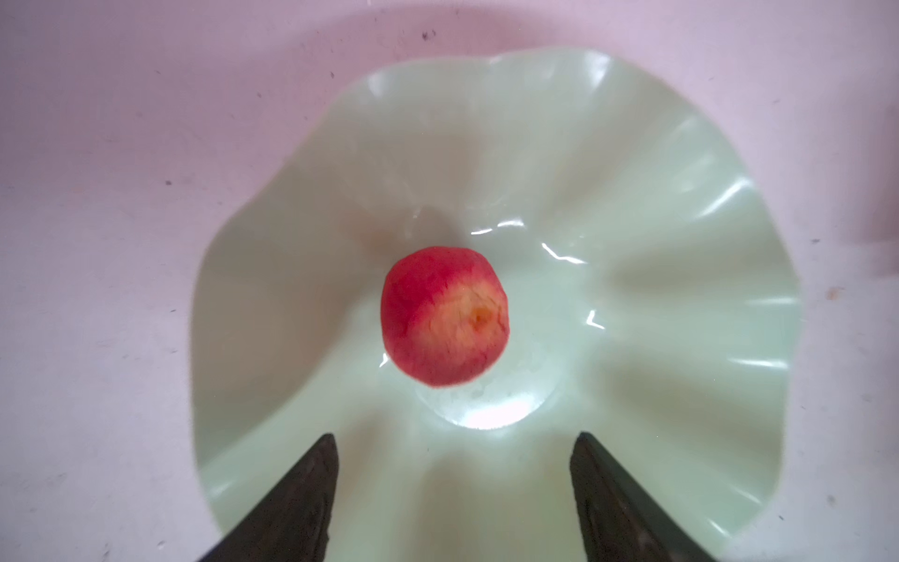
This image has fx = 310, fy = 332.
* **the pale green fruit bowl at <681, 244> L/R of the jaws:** Right
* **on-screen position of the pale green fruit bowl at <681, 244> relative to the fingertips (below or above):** Above
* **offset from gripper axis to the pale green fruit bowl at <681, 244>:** 100 mm right / 39 mm up
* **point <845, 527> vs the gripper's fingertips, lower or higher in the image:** Lower
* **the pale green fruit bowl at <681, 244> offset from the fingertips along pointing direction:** 62 mm
